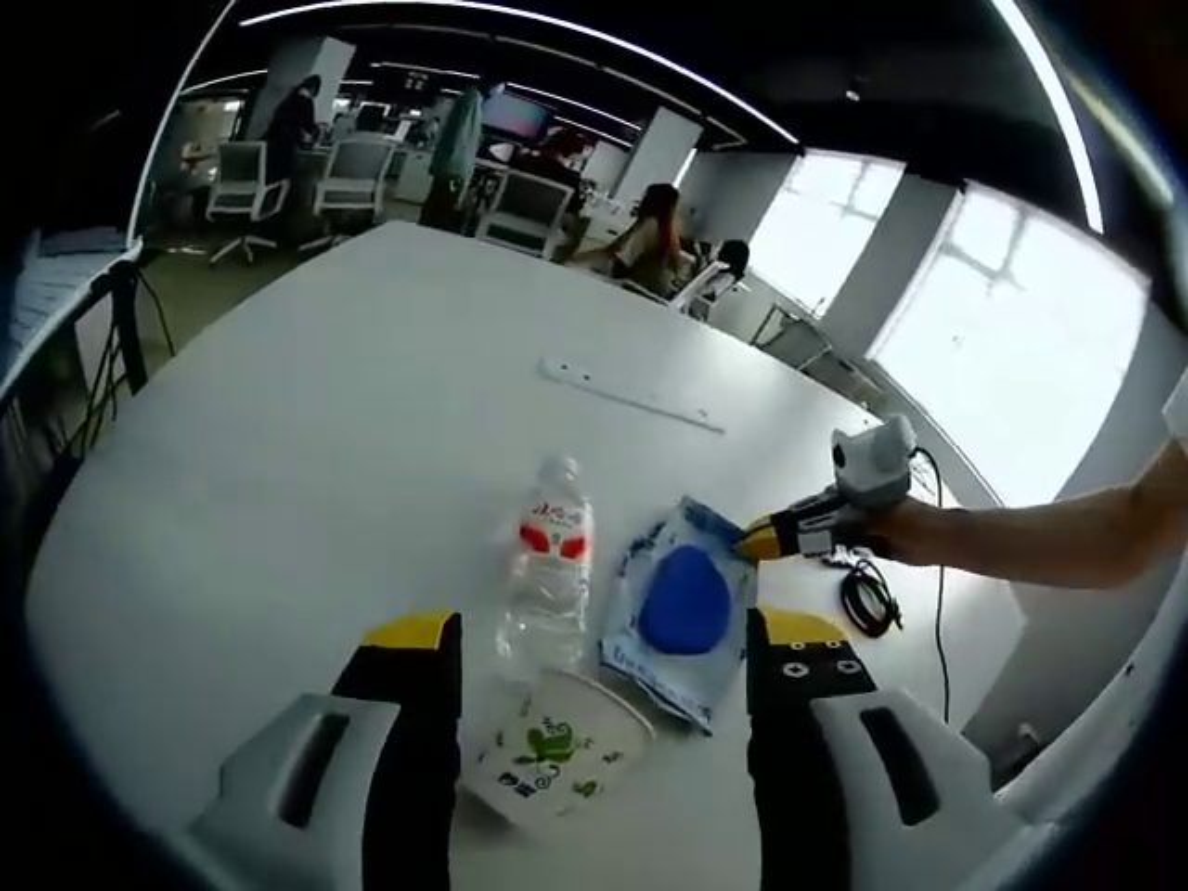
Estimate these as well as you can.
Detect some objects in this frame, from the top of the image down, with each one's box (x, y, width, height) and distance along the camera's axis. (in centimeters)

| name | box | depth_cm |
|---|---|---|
| computer monitor | [483, 93, 70, 50] | 221.6 |
| office chair | [299, 137, 96, 114] | 178.9 |
| office chair | [475, 171, 99, 87] | 212.4 |
| office chair | [754, 314, 79, 57] | 146.7 |
| white plastic strip | [540, 356, 186, 78] | 54.2 |
| clear plastic bottle | [496, 457, 98, 222] | 20.8 |
| blue and white packet | [600, 497, 157, 238] | 23.9 |
| black coiled cable | [841, 557, 61, 82] | 40.3 |
| white paper cup | [464, 670, 191, 158] | 13.7 |

